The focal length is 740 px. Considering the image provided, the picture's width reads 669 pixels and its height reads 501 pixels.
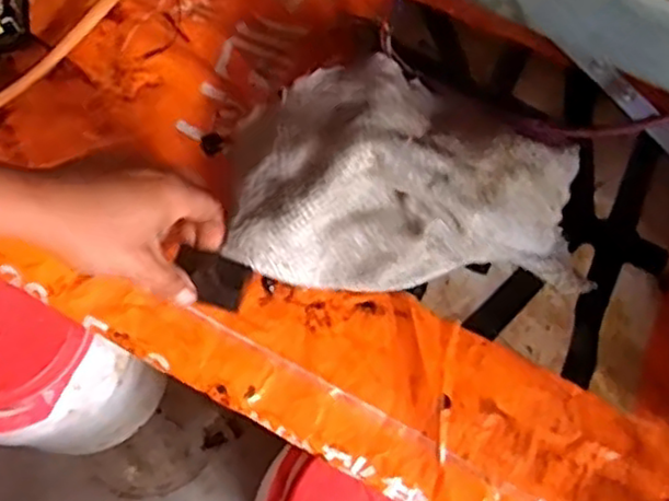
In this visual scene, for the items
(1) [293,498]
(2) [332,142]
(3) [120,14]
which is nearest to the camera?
(2) [332,142]

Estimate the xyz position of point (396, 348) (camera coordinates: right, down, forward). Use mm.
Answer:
(41, 65, 494)

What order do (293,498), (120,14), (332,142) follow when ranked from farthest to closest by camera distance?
(120,14), (293,498), (332,142)

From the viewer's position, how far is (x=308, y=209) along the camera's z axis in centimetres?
45.3

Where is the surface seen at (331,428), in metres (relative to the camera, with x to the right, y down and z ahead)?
(-0.002, 0.116, 0.484)

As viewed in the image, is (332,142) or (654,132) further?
(654,132)

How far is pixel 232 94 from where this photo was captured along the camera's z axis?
553 mm

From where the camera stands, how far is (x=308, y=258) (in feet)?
1.583

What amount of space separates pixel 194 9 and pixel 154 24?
36 mm

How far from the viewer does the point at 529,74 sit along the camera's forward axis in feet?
1.938

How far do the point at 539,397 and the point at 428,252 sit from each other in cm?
11.7

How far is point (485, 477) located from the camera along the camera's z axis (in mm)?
467

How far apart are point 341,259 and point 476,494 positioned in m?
0.170

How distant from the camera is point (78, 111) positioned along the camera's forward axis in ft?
1.768

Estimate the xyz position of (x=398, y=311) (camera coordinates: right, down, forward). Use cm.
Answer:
(4.2, 4.0, 49.5)

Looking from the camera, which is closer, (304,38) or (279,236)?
(279,236)

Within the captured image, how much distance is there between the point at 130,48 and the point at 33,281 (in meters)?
0.189

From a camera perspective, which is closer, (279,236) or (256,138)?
(279,236)

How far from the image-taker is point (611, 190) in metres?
0.561

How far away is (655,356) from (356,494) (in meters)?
0.227

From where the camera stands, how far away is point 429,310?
0.490 metres

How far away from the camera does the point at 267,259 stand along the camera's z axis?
46.6 centimetres

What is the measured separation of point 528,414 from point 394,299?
111mm
